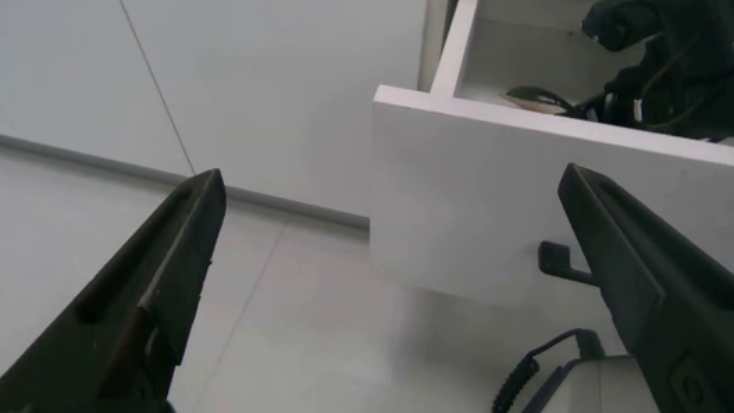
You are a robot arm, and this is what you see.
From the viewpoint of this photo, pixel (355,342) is 74.6 centimetres away.
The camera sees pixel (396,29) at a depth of 49.7 centimetres.
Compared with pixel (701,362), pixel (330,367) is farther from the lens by 64.5 centimetres.
